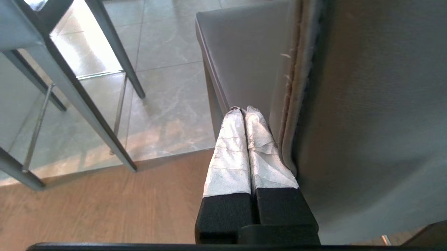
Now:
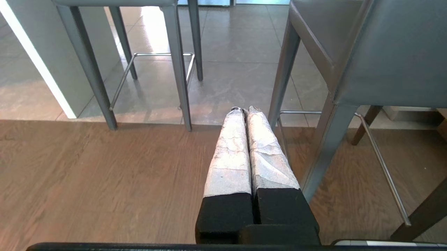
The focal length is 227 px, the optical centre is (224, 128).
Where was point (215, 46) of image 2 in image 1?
[157, 46]
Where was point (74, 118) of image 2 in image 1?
out of view
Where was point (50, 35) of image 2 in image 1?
out of view
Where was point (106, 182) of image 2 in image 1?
out of view
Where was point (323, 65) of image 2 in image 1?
hidden
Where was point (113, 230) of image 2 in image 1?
out of view
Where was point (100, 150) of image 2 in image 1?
[25, 224]
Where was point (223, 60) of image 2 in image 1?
[167, 64]
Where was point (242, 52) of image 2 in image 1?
[188, 49]
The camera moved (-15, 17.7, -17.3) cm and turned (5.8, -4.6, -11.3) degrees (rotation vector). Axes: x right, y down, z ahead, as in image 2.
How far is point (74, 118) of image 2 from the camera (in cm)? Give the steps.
Same point in image 1: out of view, so can't triangulate
Depth ≈ 109.3 cm
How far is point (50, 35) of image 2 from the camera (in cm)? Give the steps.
Same point in image 1: out of view, so can't triangulate
Depth ≈ 91.0 cm
